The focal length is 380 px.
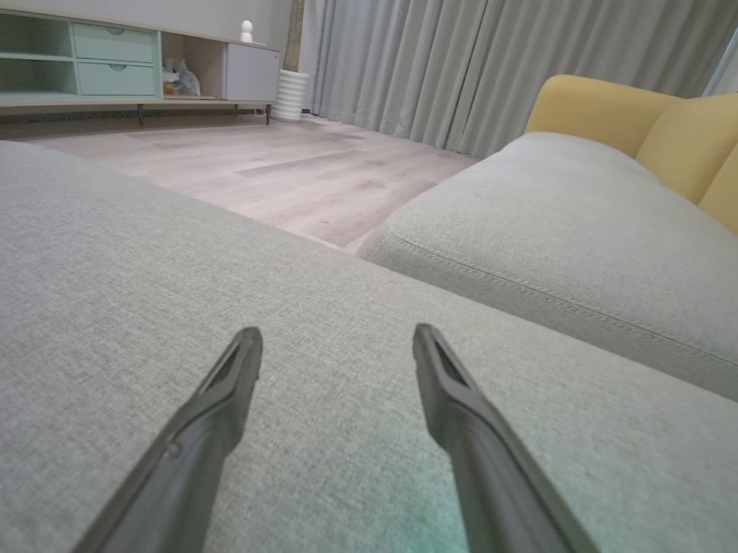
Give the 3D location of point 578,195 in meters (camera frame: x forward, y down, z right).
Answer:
(0.641, -0.127, 0.329)

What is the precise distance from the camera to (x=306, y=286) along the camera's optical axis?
0.194 m

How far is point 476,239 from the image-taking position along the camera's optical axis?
16.81 inches

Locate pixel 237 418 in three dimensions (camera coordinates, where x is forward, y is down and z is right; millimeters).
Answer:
(81, 32, -30)

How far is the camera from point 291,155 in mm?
2161

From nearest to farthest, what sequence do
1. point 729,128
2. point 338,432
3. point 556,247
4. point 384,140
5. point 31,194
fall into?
point 338,432, point 31,194, point 556,247, point 729,128, point 384,140

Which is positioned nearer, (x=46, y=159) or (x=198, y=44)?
(x=46, y=159)

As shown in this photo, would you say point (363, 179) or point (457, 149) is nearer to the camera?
point (363, 179)

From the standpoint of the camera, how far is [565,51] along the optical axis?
2931 millimetres

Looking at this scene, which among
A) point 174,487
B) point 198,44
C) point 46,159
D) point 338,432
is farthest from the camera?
point 198,44

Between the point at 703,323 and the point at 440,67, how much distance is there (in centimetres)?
340.0

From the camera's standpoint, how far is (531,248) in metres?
0.420

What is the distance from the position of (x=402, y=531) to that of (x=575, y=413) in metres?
0.096

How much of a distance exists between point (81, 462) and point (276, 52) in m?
3.056

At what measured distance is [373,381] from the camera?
0.138 m

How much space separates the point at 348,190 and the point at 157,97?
1.193 m

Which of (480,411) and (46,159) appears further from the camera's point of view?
(46,159)

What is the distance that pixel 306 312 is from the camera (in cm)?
17.1

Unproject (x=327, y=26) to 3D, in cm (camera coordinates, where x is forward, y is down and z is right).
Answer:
(351.5, -223.4, -38.2)

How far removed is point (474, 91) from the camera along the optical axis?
323.6 cm

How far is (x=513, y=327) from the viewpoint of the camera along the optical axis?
21.0cm

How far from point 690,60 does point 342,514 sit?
3645 millimetres

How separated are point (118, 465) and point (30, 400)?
1.47 inches
